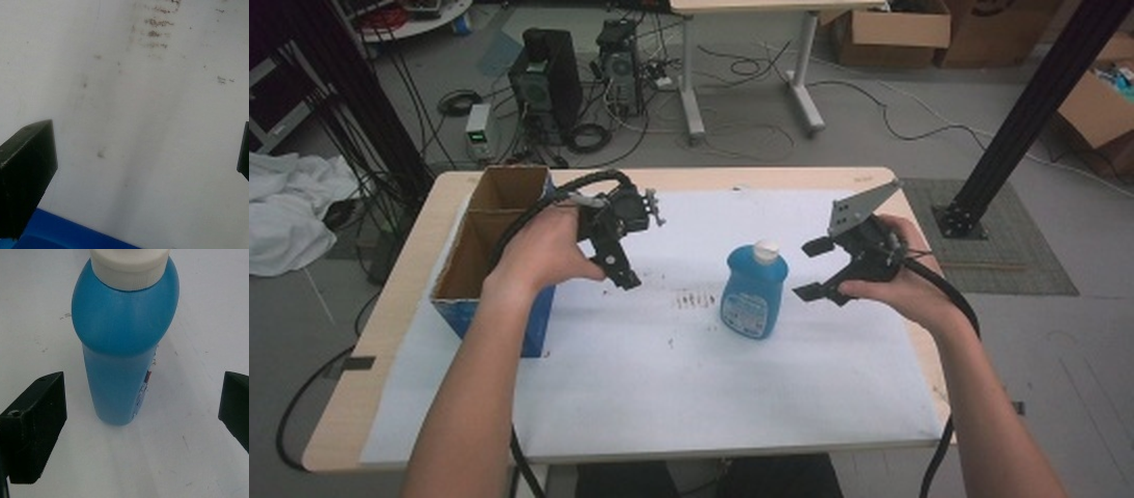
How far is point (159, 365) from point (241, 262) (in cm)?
23.3

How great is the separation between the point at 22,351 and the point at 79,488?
0.172 meters

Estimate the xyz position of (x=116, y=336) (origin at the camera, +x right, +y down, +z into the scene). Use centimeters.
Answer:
(-0.4, -1.6, 10.1)

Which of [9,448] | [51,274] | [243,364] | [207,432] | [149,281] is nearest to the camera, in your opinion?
[9,448]

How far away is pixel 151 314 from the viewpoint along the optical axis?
0.329 feet

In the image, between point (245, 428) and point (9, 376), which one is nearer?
point (245, 428)

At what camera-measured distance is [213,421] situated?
251 mm

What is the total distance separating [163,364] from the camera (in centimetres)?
27.7

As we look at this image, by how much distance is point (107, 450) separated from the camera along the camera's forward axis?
0.234 metres

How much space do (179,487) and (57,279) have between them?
0.309m

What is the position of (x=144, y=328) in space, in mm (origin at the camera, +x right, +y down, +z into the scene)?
(9, -20, 101)

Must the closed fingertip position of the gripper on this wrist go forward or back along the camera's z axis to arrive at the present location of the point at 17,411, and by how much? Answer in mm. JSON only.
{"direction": "back", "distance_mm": 43}

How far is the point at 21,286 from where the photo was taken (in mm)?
318

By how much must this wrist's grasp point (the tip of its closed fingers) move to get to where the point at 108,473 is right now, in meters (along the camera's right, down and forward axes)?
(-0.024, 0.094, 0.112)

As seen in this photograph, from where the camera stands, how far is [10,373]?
26.4 centimetres

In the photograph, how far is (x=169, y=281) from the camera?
10.5cm

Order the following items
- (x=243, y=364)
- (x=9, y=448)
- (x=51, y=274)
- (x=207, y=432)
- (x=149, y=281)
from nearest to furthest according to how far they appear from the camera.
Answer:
1. (x=9, y=448)
2. (x=149, y=281)
3. (x=207, y=432)
4. (x=243, y=364)
5. (x=51, y=274)

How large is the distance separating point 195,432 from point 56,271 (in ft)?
0.961

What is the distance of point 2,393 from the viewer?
0.832ft

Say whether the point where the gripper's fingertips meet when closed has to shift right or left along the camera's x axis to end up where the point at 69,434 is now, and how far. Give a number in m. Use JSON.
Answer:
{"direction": "left", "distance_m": 0.066}

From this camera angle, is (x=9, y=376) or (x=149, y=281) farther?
(x=9, y=376)

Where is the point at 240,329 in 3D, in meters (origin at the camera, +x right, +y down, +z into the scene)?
(0.155, -0.059, 0.303)

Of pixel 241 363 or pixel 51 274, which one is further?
pixel 51 274

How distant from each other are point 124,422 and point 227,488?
0.121 meters

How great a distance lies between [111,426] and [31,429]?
0.583 feet

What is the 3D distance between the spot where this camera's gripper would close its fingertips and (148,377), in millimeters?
43

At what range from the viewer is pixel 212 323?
30.6 cm
